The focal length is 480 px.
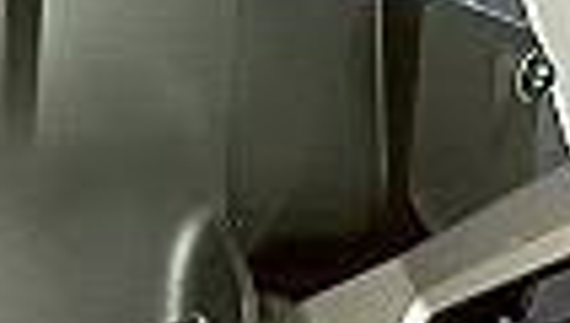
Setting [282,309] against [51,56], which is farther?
[282,309]

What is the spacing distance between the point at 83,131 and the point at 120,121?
2.3 cm

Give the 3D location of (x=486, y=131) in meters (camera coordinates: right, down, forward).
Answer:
(0.214, -0.032, 0.519)

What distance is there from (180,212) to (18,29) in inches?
5.59

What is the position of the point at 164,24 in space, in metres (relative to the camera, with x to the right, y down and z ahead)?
(-0.076, -0.086, 0.299)

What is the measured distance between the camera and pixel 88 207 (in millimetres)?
280

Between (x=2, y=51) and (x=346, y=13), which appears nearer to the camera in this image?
(x=2, y=51)

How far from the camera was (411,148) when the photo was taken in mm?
453

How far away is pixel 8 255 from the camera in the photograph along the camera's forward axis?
257 millimetres

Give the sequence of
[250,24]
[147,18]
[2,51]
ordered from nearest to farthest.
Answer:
[2,51] → [147,18] → [250,24]

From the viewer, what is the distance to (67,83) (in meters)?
0.267

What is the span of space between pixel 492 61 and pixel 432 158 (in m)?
0.130

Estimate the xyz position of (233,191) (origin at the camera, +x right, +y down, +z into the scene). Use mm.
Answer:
(-40, 23, 377)

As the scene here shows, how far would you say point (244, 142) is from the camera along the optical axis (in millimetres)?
383

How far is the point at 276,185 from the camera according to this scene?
0.400 m

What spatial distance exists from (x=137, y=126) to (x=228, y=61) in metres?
0.079

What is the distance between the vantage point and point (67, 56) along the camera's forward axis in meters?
0.265

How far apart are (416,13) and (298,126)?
0.158 meters

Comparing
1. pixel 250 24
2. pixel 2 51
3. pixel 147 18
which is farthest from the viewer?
pixel 250 24

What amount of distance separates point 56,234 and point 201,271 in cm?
9.2

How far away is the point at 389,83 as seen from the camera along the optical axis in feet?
1.513

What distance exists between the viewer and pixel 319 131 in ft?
1.395
